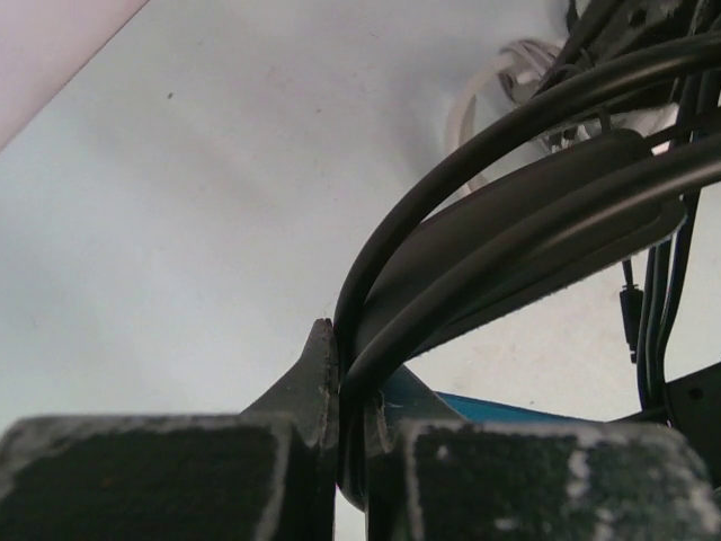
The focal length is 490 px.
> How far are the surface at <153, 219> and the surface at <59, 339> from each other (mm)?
Approx. 153 mm.
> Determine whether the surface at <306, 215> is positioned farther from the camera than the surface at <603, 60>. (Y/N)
Y.
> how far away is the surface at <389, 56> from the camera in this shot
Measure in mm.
Approx. 518 mm.
